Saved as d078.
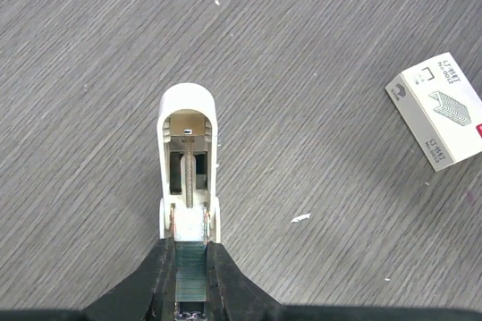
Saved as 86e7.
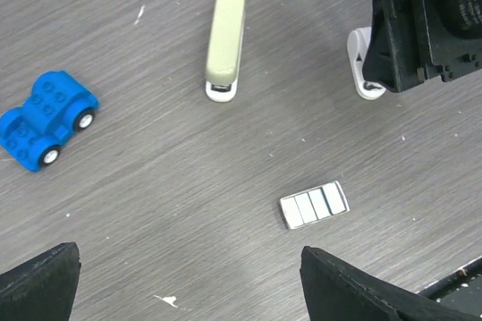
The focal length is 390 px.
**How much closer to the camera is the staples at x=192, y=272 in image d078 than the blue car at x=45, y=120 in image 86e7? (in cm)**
19.0 centimeters.

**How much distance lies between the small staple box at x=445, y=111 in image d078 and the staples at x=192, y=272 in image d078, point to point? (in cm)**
15.1 centimeters.

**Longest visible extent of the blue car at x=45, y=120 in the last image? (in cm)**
9.4 centimeters.

